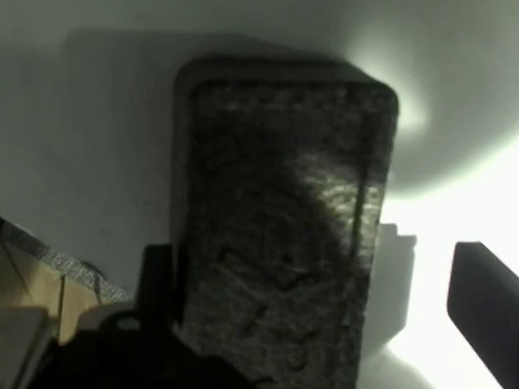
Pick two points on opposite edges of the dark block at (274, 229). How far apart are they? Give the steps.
Physical size: about 5.1 cm
Edge pixels: (172, 214), (375, 245)
Size in pixels = sqrt((375 - 172)^2 + (245 - 214)^2) = 205 px
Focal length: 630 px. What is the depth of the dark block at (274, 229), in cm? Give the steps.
Depth = focal length * physical size / size in pixels = 630 * 5.1 / 205 = 15.7 cm
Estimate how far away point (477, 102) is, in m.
0.18
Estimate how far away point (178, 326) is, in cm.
16.0
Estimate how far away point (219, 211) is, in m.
0.15
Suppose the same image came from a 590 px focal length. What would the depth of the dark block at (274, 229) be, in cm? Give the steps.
Depth = focal length * physical size / size in pixels = 590 * 5.1 / 205 = 14.7 cm
